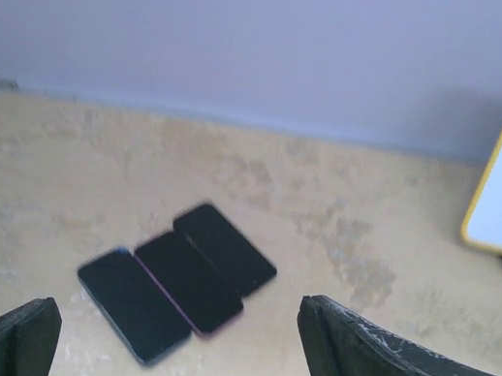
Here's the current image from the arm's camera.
### What's the distance from the claw tips to the bare black phone near (x=243, y=266)? Measure in cm. Write numbers in words.
Forty centimetres.

